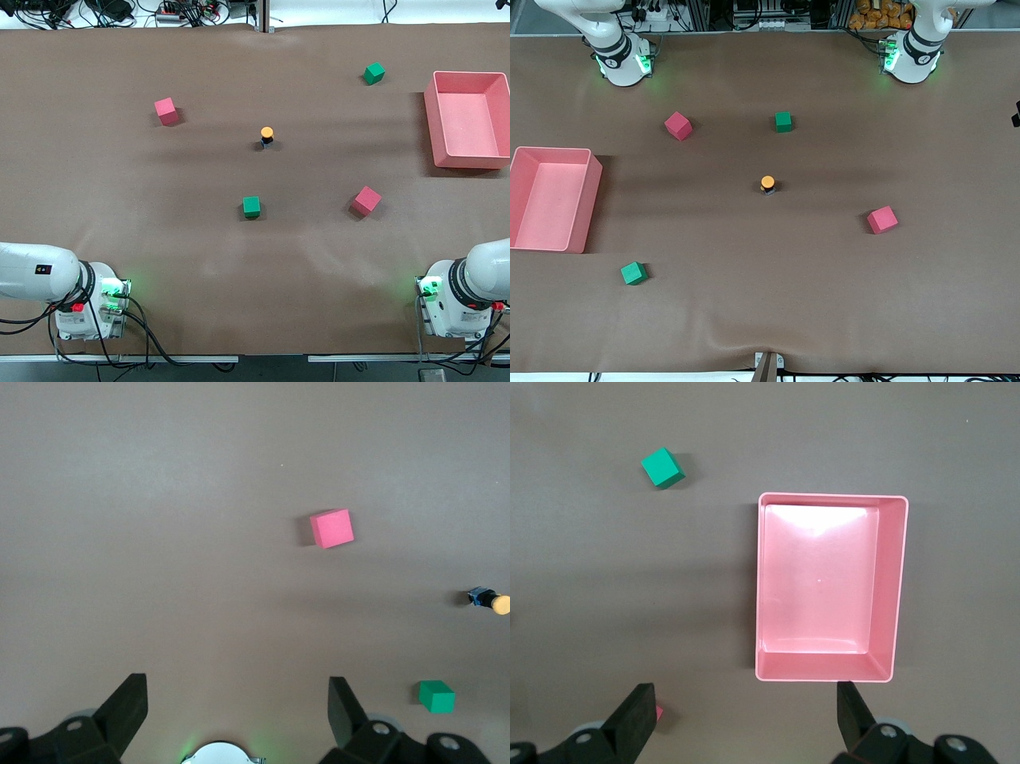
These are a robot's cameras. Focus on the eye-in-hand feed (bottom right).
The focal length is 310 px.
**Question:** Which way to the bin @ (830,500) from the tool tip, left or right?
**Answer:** right

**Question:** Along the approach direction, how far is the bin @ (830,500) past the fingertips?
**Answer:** 0.398 meters

